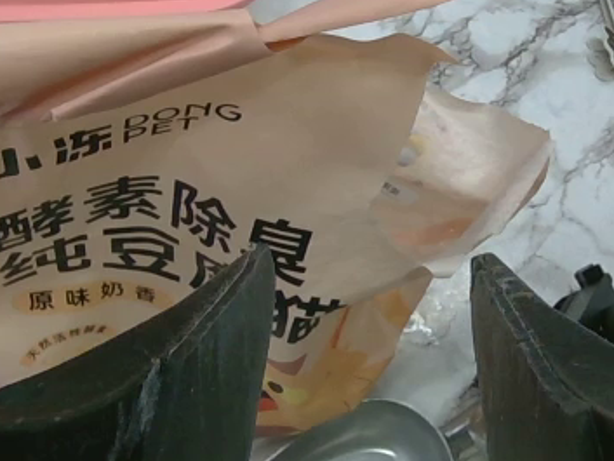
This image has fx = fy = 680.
Is the spot at pixel <604, 96> nearer to the camera than the spot at pixel <312, 86>, or the other way round? Reply in plain English.
Answer: Of the spot at pixel <604, 96> and the spot at pixel <312, 86>, the one nearer the lens is the spot at pixel <312, 86>.
Along the optical axis, what's the offset from the spot at pixel <585, 374> to the spot at pixel <289, 239>? Answer in centimetres. Reply in plain English.
Answer: The distance from the camera to the spot at pixel <289, 239> exceeds that to the spot at pixel <585, 374> by 13.9 centimetres.
depth check: the spot at pixel <89, 153> beyond the spot at pixel <470, 94>?
Answer: Nope
Next, the distance between the spot at pixel <470, 94> and the spot at pixel <89, 153>. Answer in centimetres. Reply in plain English.
Answer: The distance of the spot at pixel <470, 94> from the spot at pixel <89, 153> is about 37.1 centimetres.
Please give distance of the spot at pixel <312, 86> from the spot at pixel <470, 136>. Answer in centimetres. Reply in plain English.
Answer: The distance of the spot at pixel <312, 86> from the spot at pixel <470, 136> is about 12.3 centimetres.
Range to the spot at pixel <470, 136>? Answer in centimetres. Reply in plain English.
Answer: The spot at pixel <470, 136> appears at a camera distance of 28.7 centimetres.
Give an estimate of the distance between the spot at pixel <604, 96> and the spot at pixel <289, 239>. Answer in centimetres. Reply in plain English.
Answer: Between the spot at pixel <604, 96> and the spot at pixel <289, 239>, the distance is 40.6 centimetres.
